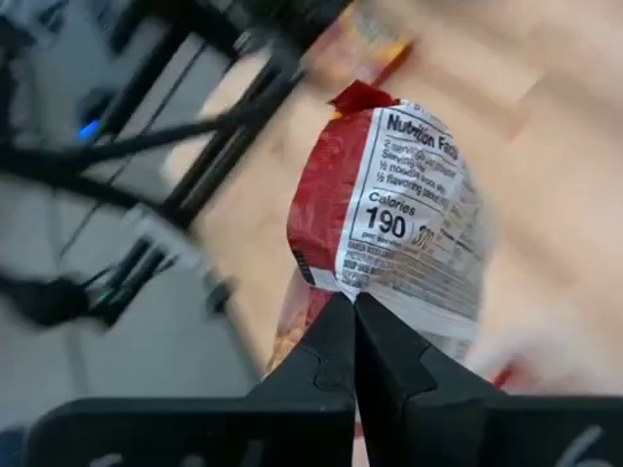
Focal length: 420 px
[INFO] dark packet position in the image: Can't see any dark packet.
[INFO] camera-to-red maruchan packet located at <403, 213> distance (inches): 3.9
